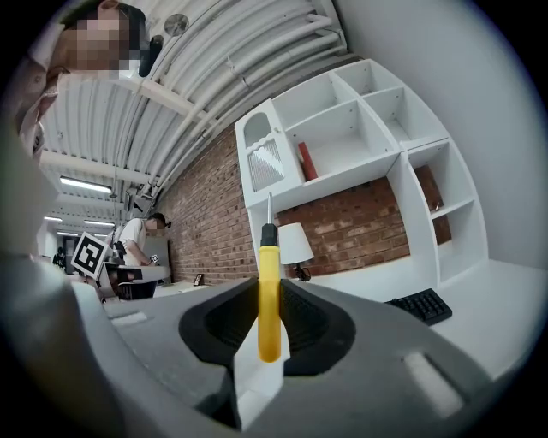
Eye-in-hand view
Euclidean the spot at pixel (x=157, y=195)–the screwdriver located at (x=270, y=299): 144.1 in
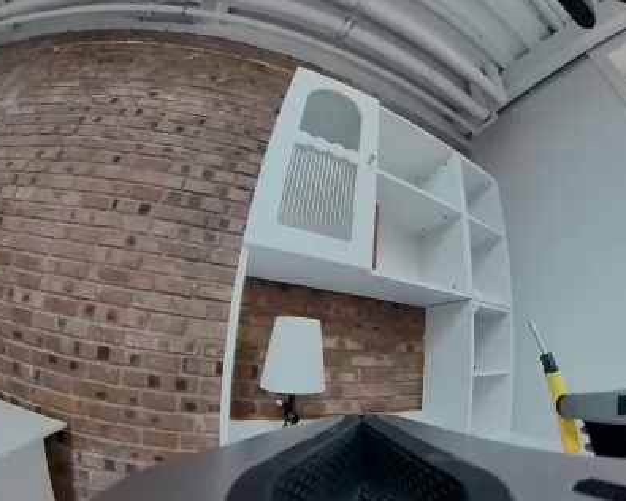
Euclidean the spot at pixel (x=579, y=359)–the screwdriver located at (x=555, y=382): 40.0 in
